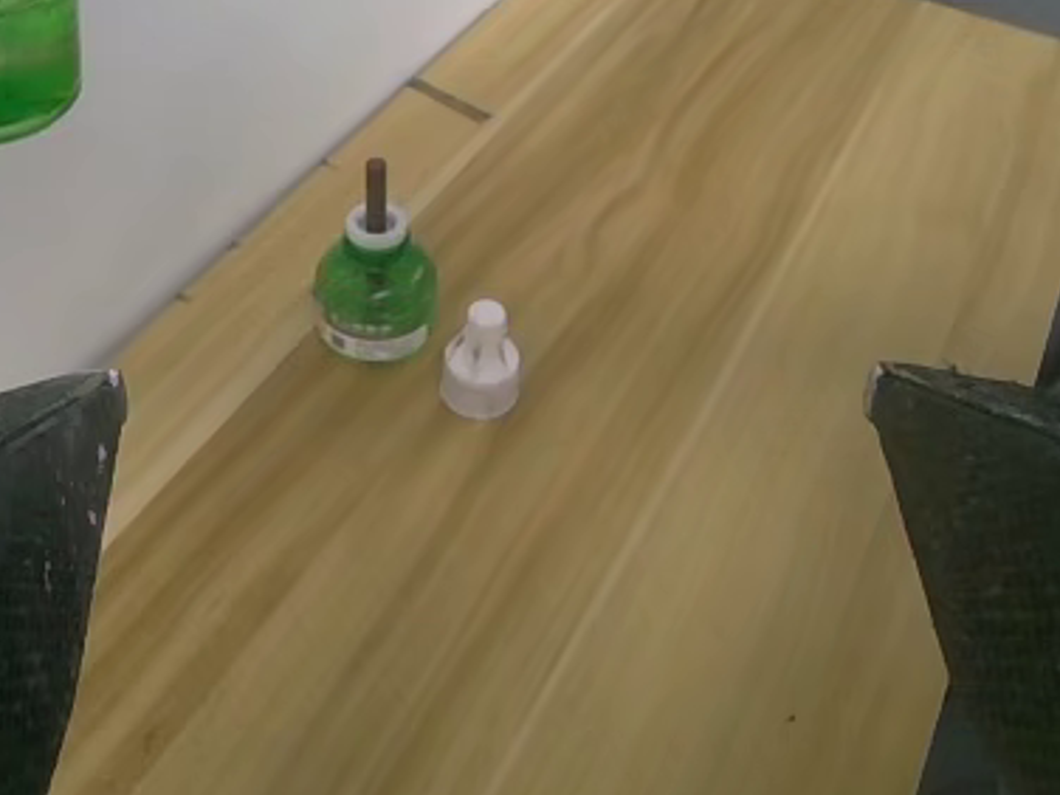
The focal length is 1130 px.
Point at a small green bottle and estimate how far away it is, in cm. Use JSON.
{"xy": [376, 274], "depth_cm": 41.2}
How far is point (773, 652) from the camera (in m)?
0.339
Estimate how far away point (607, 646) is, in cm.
34.2
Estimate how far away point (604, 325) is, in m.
0.435
